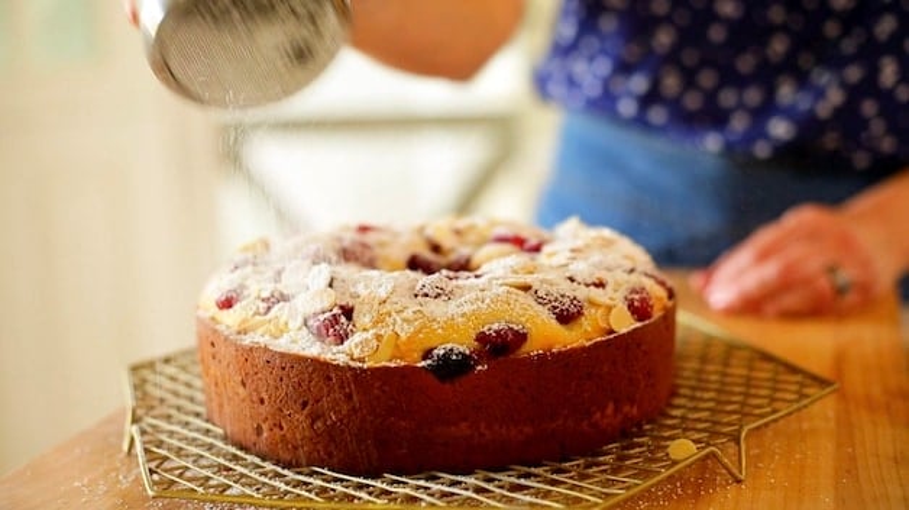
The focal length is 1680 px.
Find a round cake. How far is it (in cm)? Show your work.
Location: (436, 344)
Opposite edges: (201, 357), (670, 335)
Size in the image = √((670 − 201)² + (357 − 335)²) = 470 px
True size ≈ 23.0 cm
Distance = focal length × true size ÷ size in the image = 1680 × 23.0 ÷ 470 = 82.2 cm
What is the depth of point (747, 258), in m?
1.094
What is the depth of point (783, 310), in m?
1.072
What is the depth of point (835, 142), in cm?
110.9
